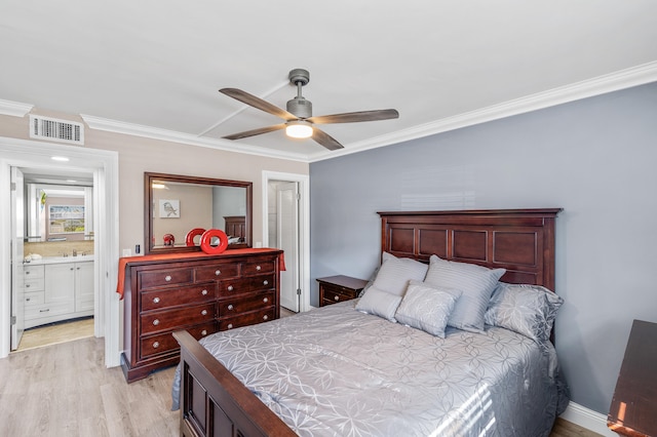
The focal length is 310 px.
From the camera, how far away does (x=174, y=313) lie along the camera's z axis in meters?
3.00

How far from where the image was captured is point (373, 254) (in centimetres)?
384

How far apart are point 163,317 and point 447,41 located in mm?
3218

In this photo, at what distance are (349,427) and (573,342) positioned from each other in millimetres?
2087

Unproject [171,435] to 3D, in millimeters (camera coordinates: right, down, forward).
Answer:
(-1093, 1515, 2139)

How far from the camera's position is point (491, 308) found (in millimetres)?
2354

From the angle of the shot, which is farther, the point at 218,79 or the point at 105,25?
the point at 218,79

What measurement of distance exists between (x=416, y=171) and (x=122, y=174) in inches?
123

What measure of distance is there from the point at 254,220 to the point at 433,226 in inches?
92.5

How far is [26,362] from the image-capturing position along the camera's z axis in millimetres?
3107

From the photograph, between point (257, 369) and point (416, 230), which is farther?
point (416, 230)

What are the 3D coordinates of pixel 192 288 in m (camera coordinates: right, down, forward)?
(-1.38, 0.71, 3.12)

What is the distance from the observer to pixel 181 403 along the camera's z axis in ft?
6.61

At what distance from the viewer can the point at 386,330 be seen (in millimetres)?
2238

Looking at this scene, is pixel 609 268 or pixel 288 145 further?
pixel 288 145

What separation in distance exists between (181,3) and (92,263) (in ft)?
14.4

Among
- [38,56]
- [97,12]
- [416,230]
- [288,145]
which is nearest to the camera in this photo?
[97,12]

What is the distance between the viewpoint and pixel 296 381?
5.06 feet

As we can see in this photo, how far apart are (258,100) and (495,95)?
6.26 feet

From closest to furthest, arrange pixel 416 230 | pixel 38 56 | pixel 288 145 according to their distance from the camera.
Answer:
pixel 38 56 → pixel 416 230 → pixel 288 145

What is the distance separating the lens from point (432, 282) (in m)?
2.58

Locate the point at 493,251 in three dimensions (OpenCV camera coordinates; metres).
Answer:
(1.46, 0.29, 2.71)

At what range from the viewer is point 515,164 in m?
2.64
